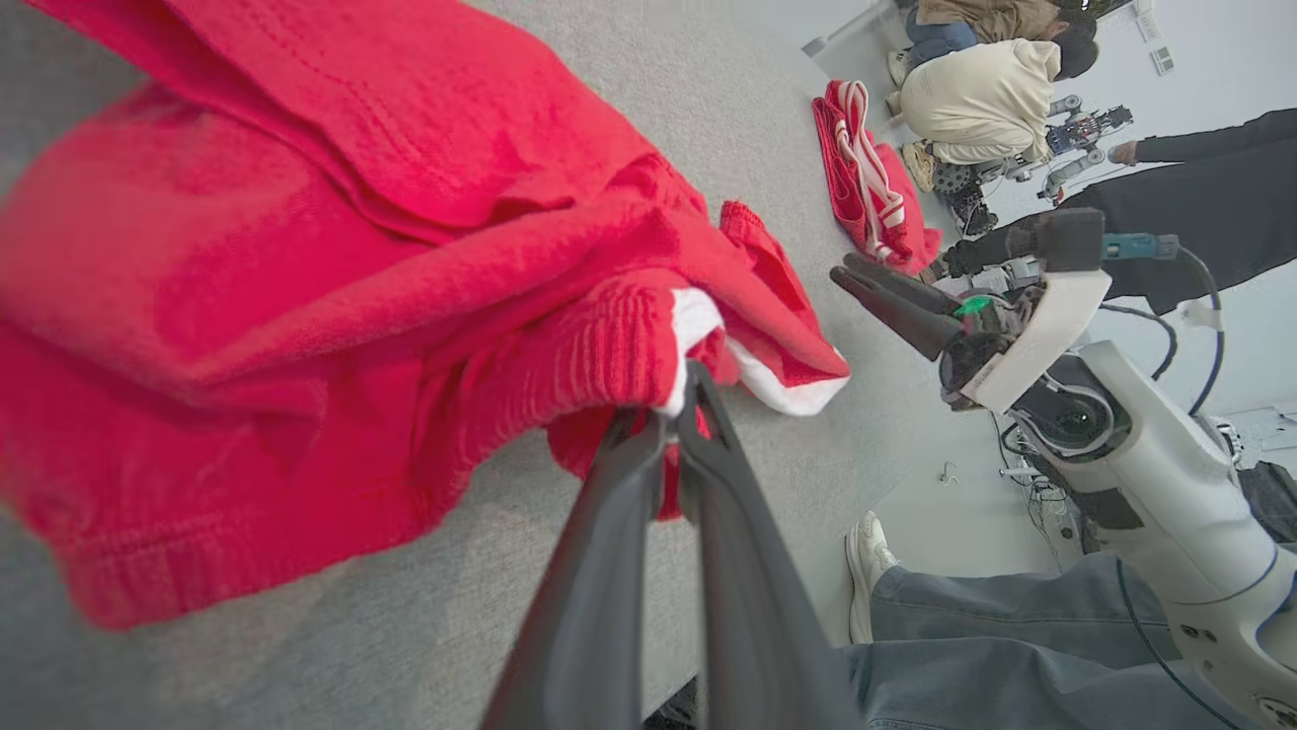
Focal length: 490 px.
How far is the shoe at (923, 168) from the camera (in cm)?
233.5
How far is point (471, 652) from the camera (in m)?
0.145
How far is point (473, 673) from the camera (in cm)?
14.5
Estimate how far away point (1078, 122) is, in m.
2.343
